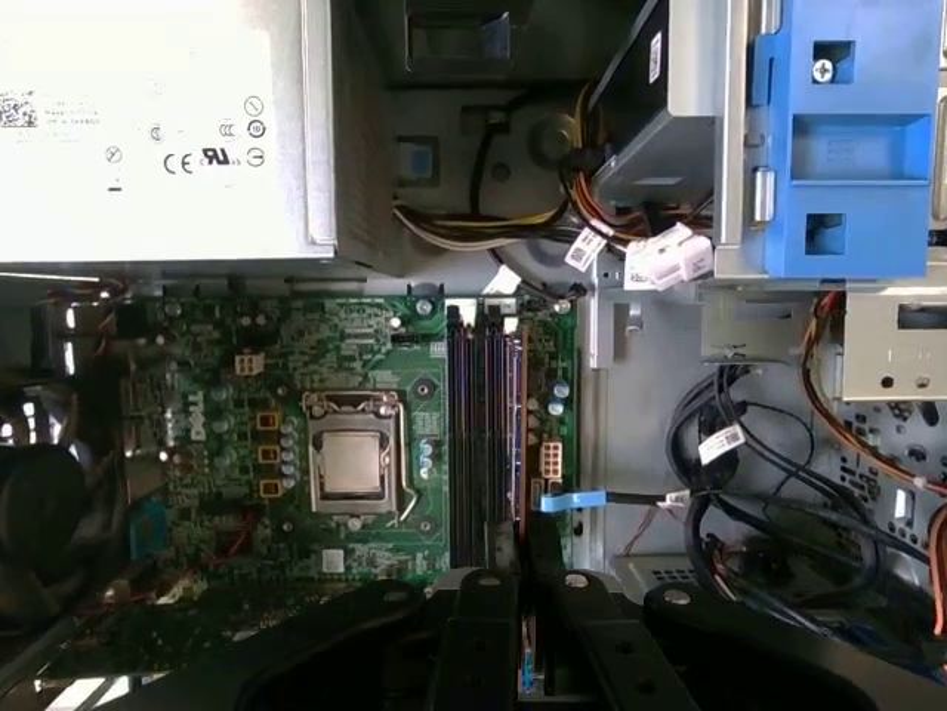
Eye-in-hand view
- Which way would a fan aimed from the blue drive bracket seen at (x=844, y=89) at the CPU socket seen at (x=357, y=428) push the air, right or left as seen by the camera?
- left
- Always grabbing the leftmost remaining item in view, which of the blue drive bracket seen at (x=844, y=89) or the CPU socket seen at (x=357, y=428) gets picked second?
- the blue drive bracket
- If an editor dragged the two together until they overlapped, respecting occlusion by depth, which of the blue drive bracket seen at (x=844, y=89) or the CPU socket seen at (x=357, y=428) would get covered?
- the CPU socket
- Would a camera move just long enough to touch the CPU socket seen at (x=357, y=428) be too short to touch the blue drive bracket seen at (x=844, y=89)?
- no
